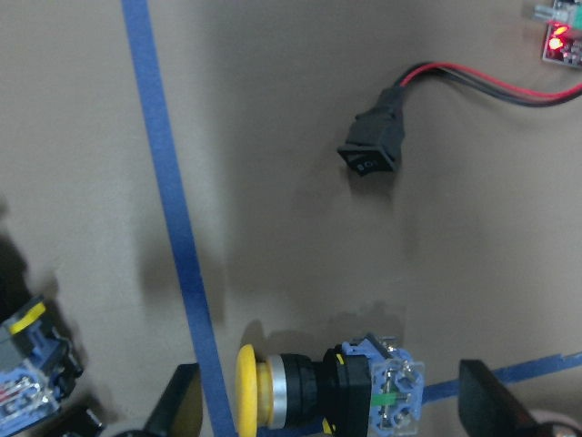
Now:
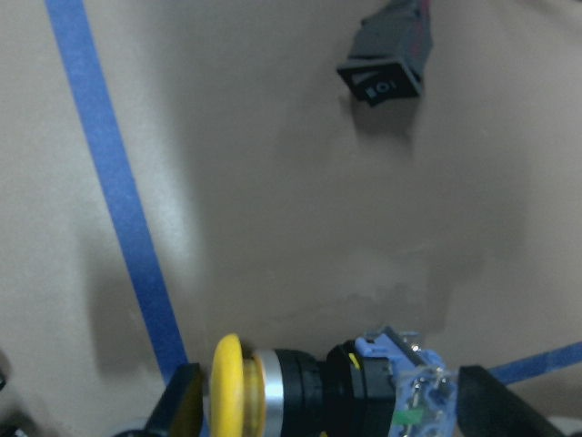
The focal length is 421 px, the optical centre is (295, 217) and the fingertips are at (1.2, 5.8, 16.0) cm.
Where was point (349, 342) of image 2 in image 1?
[338, 346]
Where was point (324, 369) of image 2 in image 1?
[319, 367]
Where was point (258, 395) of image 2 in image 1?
[268, 388]
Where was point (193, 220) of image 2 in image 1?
[230, 253]
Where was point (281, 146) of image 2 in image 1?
[294, 201]
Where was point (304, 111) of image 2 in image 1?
[313, 176]
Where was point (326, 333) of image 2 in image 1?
[322, 341]
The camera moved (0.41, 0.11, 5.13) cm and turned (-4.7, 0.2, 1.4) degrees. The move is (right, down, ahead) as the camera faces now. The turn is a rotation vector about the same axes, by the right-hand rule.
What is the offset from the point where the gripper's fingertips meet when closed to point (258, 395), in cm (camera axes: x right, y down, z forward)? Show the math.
In image 1: (268, 388)
Lens distortion: small
Without the rotation = (268, 388) rotated by (4.7, -0.2, -1.4) degrees = (271, 350)
Disparity in y = 350 − 395 = -45 px
Pixels from centre = 350 − 217 = 133 px
Depth = (focal length × move down − pixels from centre × move ahead) / disparity = (421 × 0.11 − 133 × 5.13) / (-45) = (46.31 − 682.29) / (-45) = -635.98 / (-45) = 14.1 cm
Right of the camera = (x − centre x) × depth / focal length = (258 − 295) × 14.1 / 421 = -1.2 cm
Down from the camera = (y − centre y) × depth / focal length = (395 − 217) × 14.1 / 421 = 6.0 cm
Offset = (right, down, depth) − fingertips = (-1.2, 6.0, 14.1) − (1.2, 5.8, 16.0) = (-2.4, 0.2, -1.9) cm
Would the fingertips close on that exact spot? maybe
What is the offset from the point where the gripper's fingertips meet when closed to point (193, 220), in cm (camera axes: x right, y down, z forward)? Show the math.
In image 1: (230, 253)
Lens distortion: small
Without the rotation = (230, 253) rotated by (4.7, -0.2, -1.4) degrees = (229, 220)
Disparity in x = 229 − 193 = 36 px
Pixels from centre = 229 − 295 = -66 px
Depth = (focal length × move right − pixels from centre × move ahead) / disparity = (421 × 0.41 − (-66) × 5.13) / 36 = (172.61 − (-338.58)) / 36 = 511.19 / 36 = 14.2 cm
Right of the camera = (x − centre x) × depth / focal length = (193 − 295) × 14.2 / 421 = -3.4 cm
Down from the camera = (y − centre y) × depth / focal length = (220 − 217) × 14.2 / 421 = 0.1 cm
Offset = (right, down, depth) − fingertips = (-3.4, 0.1, 14.2) − (1.2, 5.8, 16.0) = (-4.6, -5.7, -1.8) cm
Would the fingertips close on that exact spot? no
